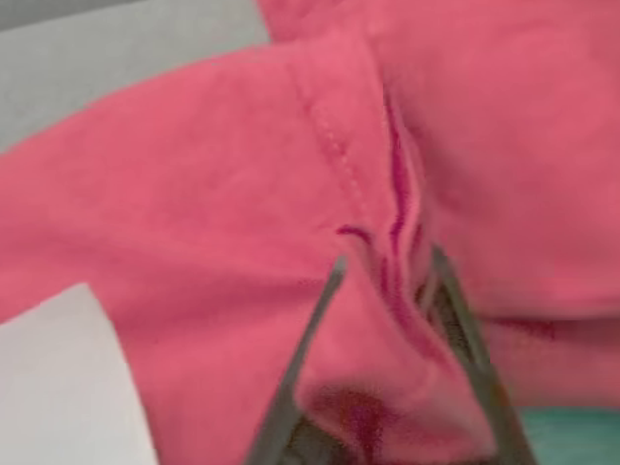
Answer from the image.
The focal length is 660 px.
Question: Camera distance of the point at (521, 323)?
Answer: 12.7 centimetres

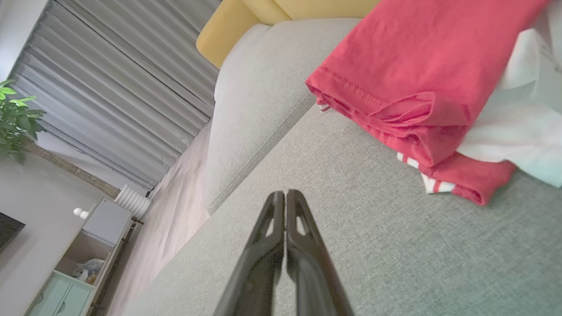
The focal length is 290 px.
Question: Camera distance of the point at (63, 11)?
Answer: 301.4 centimetres

